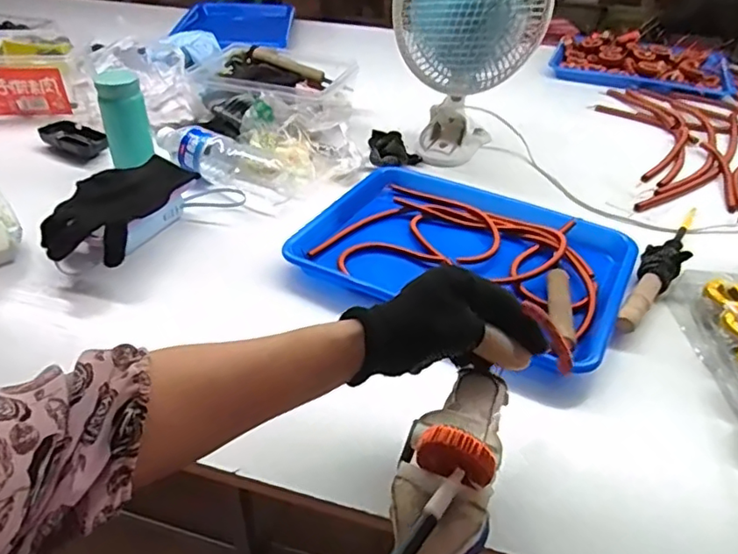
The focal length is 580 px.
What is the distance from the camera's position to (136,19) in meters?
1.547

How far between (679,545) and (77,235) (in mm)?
600

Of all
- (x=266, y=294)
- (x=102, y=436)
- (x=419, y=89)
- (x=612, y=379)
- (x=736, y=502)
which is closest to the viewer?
(x=102, y=436)

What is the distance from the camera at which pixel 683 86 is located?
3.619 ft

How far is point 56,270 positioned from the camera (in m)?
0.622

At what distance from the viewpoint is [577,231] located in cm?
68.9

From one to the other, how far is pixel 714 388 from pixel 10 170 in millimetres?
888

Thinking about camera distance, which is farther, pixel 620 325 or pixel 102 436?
pixel 620 325

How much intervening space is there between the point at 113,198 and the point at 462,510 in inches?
20.24

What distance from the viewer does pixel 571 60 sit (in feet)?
3.972

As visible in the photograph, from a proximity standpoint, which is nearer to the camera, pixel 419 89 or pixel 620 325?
pixel 620 325

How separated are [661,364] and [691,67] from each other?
0.864 m

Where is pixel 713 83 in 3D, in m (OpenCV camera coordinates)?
(0.661, -0.372, 1.110)

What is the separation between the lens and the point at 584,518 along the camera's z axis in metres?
0.464

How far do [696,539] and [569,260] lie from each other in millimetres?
281

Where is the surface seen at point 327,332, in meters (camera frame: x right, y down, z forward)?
(-0.027, 0.036, 0.374)

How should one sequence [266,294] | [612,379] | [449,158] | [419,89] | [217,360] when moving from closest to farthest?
1. [217,360]
2. [612,379]
3. [266,294]
4. [449,158]
5. [419,89]

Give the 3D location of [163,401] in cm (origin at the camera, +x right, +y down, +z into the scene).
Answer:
(-11.8, 7.1, 33.1)

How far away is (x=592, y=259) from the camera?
66.6cm

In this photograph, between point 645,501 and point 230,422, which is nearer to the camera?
point 230,422

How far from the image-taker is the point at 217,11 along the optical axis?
1.403 m

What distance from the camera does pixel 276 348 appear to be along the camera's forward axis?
0.366m

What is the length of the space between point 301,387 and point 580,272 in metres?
0.369
